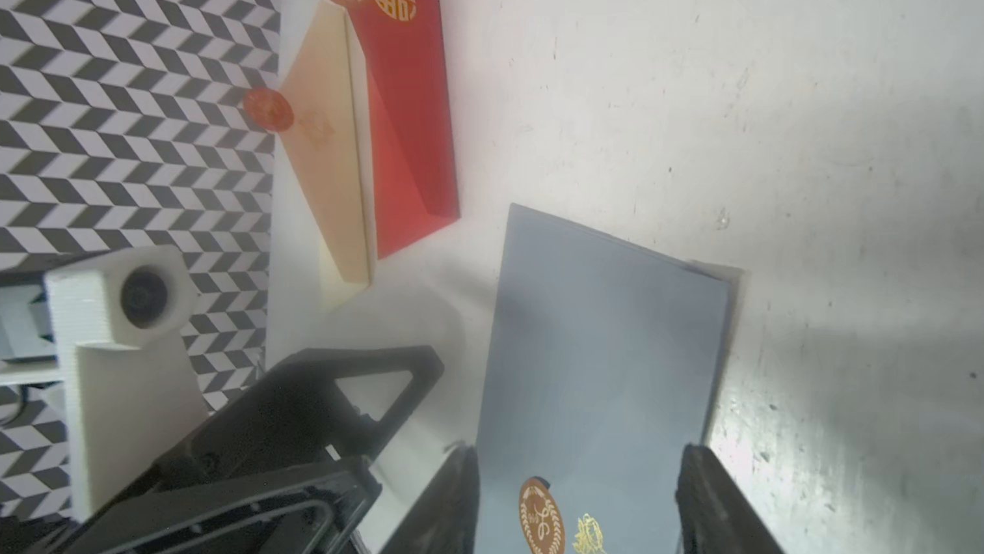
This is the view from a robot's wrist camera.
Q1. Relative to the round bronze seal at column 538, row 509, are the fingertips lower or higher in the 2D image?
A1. higher

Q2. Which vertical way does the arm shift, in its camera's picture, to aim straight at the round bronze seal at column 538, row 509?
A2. down

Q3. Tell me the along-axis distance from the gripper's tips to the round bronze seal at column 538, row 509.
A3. about 4.4 cm

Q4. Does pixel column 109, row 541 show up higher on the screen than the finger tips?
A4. no

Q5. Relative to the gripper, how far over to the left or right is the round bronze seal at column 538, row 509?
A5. 0.7 cm left

